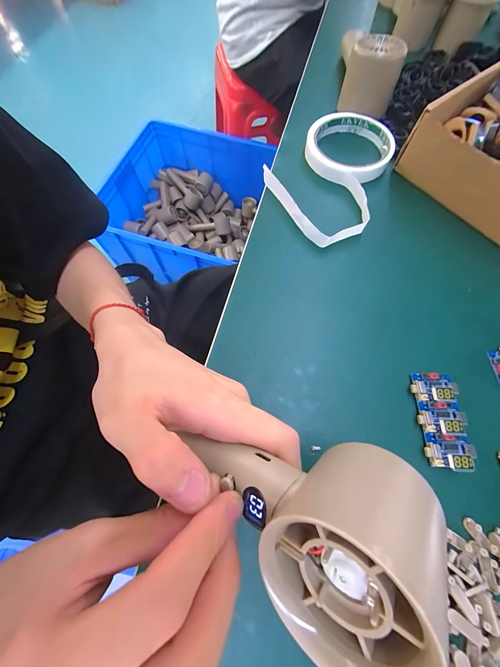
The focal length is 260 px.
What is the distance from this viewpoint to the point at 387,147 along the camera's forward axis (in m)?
0.280

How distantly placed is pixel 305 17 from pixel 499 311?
83.4 centimetres

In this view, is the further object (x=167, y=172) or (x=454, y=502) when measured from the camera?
(x=167, y=172)

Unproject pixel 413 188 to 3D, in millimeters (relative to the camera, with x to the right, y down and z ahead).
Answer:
(173, -154, 274)

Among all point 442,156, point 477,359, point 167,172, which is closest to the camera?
point 477,359

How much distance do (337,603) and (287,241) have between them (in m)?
0.270

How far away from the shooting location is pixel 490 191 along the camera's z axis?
227 mm

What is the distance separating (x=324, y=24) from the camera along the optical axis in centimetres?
44.6

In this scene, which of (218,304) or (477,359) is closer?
(477,359)

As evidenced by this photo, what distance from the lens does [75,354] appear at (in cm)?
32.7

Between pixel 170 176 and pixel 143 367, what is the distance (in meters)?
0.990

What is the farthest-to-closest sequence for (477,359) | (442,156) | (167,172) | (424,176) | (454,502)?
(167,172) → (424,176) → (442,156) → (477,359) → (454,502)

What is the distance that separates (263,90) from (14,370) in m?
0.907

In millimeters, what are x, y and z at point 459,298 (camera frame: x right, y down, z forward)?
(189, -31, 234)

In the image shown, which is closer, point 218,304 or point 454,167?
point 454,167

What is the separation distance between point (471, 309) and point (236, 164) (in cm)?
91.1

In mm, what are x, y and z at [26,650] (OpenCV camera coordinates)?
(-60, 85, 70)

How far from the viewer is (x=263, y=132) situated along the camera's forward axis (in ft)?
3.399

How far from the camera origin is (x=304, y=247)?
0.867 ft

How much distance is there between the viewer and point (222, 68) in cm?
77.5

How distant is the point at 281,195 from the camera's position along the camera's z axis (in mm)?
263

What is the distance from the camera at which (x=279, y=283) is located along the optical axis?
0.968 feet

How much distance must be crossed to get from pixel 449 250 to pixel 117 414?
31.3 centimetres
